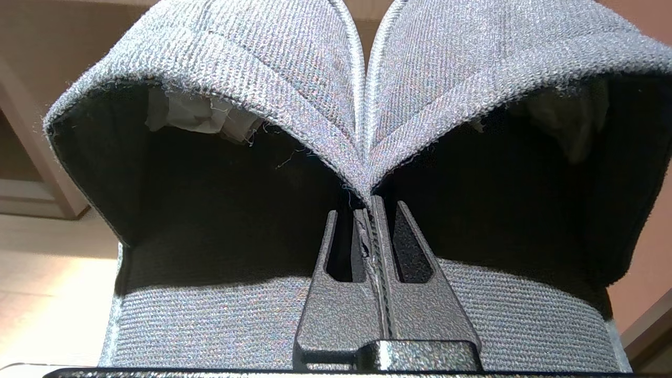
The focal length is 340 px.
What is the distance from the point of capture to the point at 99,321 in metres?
0.784

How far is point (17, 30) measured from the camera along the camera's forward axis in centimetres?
78.0

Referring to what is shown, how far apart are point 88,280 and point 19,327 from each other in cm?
15.2

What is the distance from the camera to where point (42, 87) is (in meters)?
0.852

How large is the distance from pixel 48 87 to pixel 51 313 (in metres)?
0.568

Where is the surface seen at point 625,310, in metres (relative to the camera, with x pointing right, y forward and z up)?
(0.390, 0.452, -0.160)

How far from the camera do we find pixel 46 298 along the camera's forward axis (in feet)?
2.699

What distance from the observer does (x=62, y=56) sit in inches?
35.49

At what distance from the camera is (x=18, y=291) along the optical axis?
2.740 feet

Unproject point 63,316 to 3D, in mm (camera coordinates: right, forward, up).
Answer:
(-641, 788, -292)

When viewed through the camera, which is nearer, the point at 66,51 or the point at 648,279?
the point at 648,279

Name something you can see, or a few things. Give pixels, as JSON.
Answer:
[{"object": "slippers", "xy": [294, 69]}]

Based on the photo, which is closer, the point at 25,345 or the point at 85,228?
the point at 25,345

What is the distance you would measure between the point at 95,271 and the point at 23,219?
0.352 meters

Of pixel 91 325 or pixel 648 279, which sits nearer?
pixel 648 279

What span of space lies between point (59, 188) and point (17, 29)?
39.5 centimetres

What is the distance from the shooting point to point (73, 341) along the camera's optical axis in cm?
74.5

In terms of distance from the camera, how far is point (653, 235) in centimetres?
42.2
